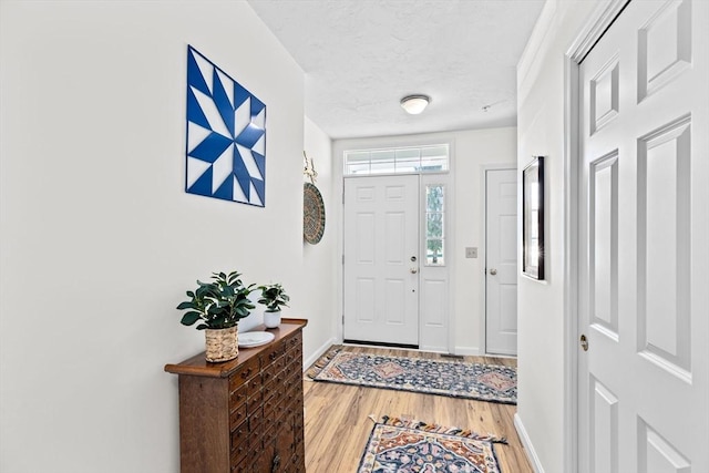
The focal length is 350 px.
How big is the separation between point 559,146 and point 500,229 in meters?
2.44

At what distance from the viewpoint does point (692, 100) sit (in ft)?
2.62

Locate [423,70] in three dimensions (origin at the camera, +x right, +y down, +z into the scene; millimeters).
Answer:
(512, -1228, 2592)

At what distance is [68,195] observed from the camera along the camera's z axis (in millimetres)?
952

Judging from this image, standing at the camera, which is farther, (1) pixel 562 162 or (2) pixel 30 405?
(1) pixel 562 162

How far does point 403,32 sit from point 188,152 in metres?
1.50

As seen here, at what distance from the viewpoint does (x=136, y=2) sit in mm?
1172

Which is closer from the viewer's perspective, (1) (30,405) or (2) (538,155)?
(1) (30,405)

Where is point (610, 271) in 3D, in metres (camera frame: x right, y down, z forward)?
(0.87, 0.12, 1.19)

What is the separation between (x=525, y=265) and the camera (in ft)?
7.15

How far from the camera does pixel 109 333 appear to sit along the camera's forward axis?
41.8 inches

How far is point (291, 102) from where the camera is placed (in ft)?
7.84

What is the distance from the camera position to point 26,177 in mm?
858

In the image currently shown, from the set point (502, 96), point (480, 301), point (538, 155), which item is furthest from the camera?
point (480, 301)

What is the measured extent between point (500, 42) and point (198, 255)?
2.19 meters

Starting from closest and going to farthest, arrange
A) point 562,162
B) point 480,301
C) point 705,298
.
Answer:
1. point 705,298
2. point 562,162
3. point 480,301

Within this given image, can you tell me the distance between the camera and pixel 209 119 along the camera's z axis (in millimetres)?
1521

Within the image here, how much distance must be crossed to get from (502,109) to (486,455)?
9.46 ft

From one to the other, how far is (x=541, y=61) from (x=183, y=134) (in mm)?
1845

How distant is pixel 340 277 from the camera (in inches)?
170

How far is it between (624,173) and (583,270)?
1.57ft

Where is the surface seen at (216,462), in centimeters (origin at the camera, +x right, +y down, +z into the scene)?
(-48, 79, 122)

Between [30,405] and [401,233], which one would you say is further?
[401,233]
